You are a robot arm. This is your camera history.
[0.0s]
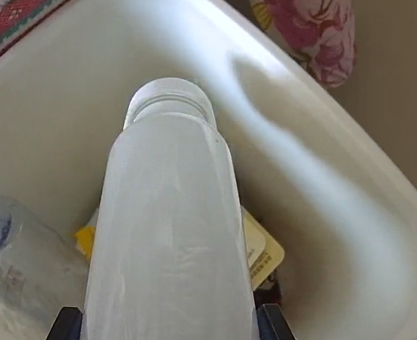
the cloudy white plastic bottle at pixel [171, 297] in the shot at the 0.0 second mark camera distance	10.1 centimetres
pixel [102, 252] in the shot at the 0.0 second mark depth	11.5 centimetres
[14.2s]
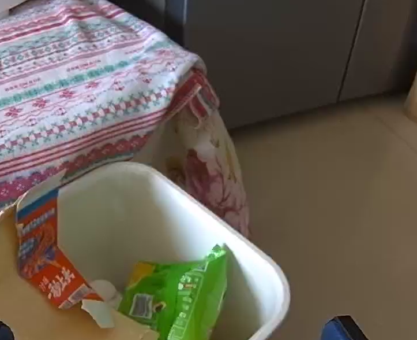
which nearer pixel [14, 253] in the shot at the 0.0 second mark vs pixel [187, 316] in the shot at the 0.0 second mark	pixel [187, 316] in the shot at the 0.0 second mark
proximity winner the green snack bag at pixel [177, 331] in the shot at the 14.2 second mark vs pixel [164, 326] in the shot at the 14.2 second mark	the green snack bag at pixel [177, 331] in the shot at the 14.2 second mark
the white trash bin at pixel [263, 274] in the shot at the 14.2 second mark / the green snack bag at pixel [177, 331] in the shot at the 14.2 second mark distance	8.5 centimetres
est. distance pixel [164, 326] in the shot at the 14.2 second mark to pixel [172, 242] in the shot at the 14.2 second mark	8.7 centimetres
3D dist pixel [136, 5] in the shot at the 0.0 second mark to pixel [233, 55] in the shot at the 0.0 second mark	5.4 centimetres
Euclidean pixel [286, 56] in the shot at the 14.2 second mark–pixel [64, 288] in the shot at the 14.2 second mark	61.4 centimetres
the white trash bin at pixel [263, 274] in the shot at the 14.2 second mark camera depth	31.7 centimetres
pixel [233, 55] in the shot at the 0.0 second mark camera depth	18.6 centimetres
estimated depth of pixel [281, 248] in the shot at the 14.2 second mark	67.2 centimetres
